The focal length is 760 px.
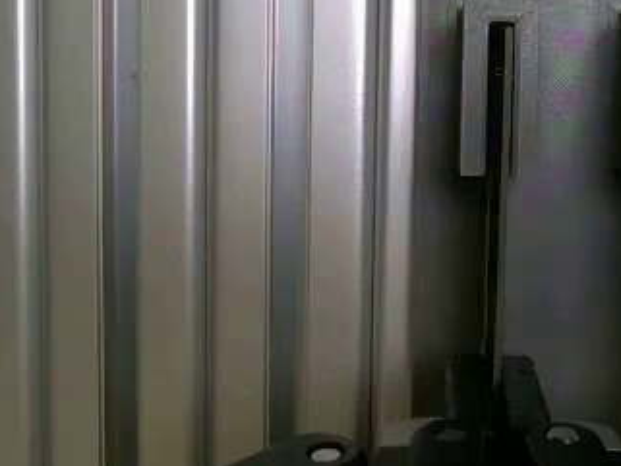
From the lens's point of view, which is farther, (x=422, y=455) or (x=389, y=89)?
(x=389, y=89)

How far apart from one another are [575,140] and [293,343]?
0.274 feet

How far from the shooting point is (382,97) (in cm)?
17.7

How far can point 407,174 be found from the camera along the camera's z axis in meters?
0.178

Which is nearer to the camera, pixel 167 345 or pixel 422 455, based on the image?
pixel 422 455

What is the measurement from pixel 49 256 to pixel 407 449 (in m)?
0.117

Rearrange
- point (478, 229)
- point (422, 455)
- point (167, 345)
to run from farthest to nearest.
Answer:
point (167, 345) → point (478, 229) → point (422, 455)

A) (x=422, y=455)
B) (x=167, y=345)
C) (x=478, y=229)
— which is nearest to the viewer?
(x=422, y=455)

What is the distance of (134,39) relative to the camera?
0.187 metres

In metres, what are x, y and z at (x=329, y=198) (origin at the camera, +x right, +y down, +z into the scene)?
(0.005, -0.008, 0.183)

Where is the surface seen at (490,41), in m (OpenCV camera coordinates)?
(0.037, -0.040, 0.152)

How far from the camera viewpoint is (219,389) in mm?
194

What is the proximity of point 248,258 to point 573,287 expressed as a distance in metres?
0.077

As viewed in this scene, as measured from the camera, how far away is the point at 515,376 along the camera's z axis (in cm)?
14.0

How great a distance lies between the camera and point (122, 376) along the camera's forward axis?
0.652 ft

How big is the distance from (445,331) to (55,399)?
9.7 centimetres

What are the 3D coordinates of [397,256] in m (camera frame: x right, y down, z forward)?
(0.021, 0.005, 0.181)

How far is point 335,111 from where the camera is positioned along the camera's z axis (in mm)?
180

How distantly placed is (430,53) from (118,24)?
0.075m

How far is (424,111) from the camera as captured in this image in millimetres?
172

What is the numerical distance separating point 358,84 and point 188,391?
0.085 meters

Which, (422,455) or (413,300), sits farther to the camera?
(413,300)

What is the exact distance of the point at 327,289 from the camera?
187 mm
